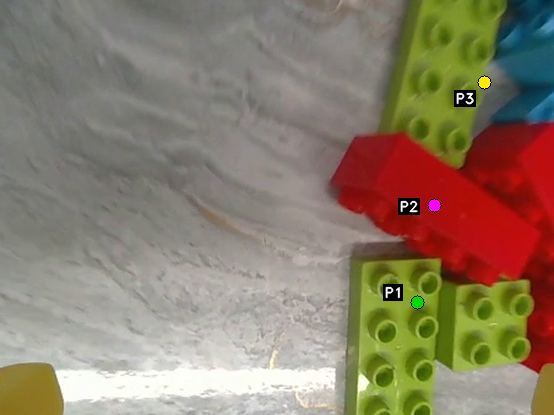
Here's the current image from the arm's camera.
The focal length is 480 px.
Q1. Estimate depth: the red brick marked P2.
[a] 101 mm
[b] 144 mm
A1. b

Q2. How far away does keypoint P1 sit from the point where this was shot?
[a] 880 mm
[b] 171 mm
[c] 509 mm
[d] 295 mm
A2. b

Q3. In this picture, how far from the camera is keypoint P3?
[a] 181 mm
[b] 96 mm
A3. a

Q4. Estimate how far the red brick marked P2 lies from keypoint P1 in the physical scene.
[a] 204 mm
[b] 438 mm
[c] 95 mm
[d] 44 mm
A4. d

